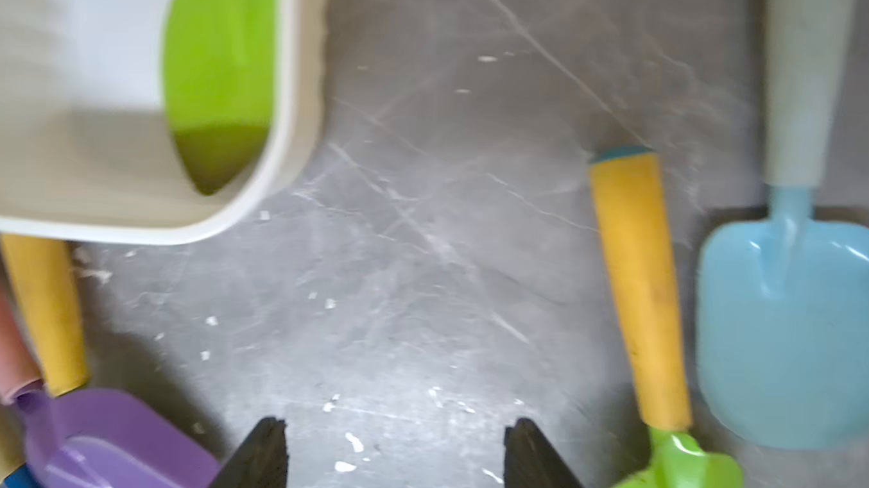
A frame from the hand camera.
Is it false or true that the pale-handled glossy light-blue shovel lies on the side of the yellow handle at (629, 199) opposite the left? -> true
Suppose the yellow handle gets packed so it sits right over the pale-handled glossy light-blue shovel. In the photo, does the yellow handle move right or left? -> right
